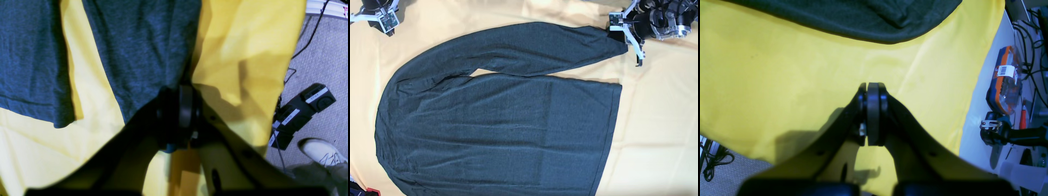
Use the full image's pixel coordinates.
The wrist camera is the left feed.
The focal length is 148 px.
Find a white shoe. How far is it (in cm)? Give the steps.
Pixel: (321, 152)
Opposite edges: (319, 163), (329, 142)
Size in pixels = √((329 - 319)² + (163 - 142)²) = 23 px
Physical size ≈ 11.2 cm
Depth = focal length · physical size / size in pixels = 148 · 11.2 / 23 = 72.1 cm
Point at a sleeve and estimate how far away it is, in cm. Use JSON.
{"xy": [141, 54], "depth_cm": 12.0}
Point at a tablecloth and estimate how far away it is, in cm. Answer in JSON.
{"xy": [239, 54], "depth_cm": 9.6}
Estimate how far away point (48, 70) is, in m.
0.152
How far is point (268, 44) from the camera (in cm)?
8.9
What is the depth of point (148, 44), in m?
0.115
